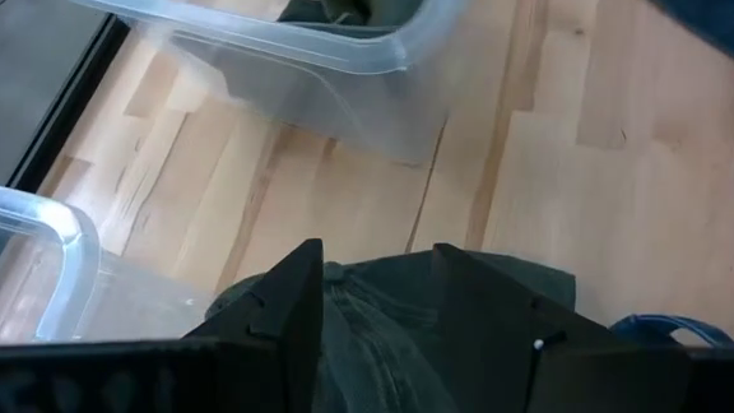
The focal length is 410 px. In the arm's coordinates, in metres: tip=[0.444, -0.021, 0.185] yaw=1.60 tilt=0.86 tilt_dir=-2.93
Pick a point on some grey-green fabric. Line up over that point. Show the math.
Grey-green fabric: at (388, 293)
Where the gripper would land: (418, 341)
Error right in the picture: about -0.016 m
Error up in the picture: about 0.027 m
Picture right, in the arm's axes = (cos(yaw), sin(yaw)) = (cos(1.60), sin(1.60)) = (-0.029, 1.000)
Picture up, in the arm's axes = (-sin(yaw), cos(yaw)) = (-1.000, -0.029)
Move = error right * picture right + error up * picture up = -0.016 * (-0.029, 1.000) + 0.027 * (-1.000, -0.029) = (-0.027, -0.017) m
Goal = tip + move = (0.444, -0.021) + (-0.027, -0.017) = (0.417, -0.038) m
Distance to move = sqrt((-0.027)^2 + (-0.017)^2) = 0.032 m
Already lined up (within 0.02 m)? 0.032 >= 0.02, so no
